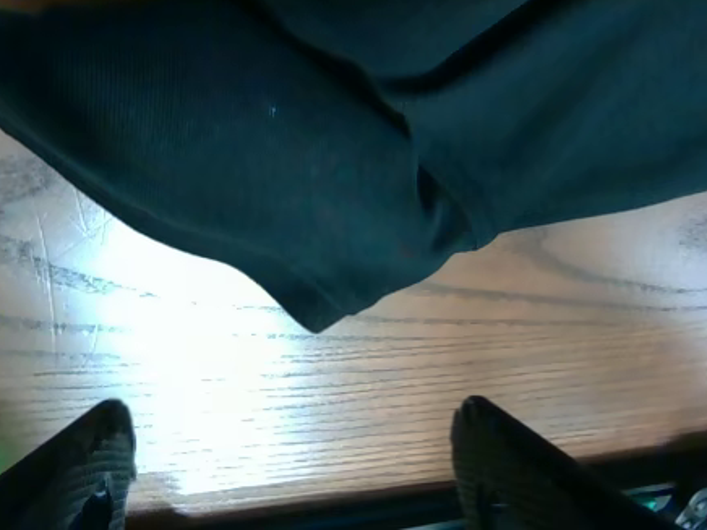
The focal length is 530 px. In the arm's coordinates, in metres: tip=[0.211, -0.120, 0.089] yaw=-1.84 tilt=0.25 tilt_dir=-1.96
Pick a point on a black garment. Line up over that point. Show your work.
Black garment: pixel (364, 106)
Going straight down, the gripper lands at: (229, 239)
Error right in the image ≈ 0.043 m
Error up in the image ≈ 0.036 m
Image right, in the arm's axes = (cos(yaw), sin(yaw)) = (cos(-1.84), sin(-1.84)) = (-0.266, -0.964)
Image up, in the arm's axes = (-sin(yaw), cos(yaw)) = (0.964, -0.266)
Move = error right * image right + error up * image up = 0.043 * (-0.266, -0.964) + 0.036 * (0.964, -0.266) = (0.023, -0.051) m
New position = tip + move = (0.211, -0.120) + (0.023, -0.051) = (0.234, -0.171) m
Length of the move = sqrt(0.023^2 + (-0.051)^2) = 0.056 m
Lined up to begin with (within 0.02 m)? 0.056 >= 0.02, so no
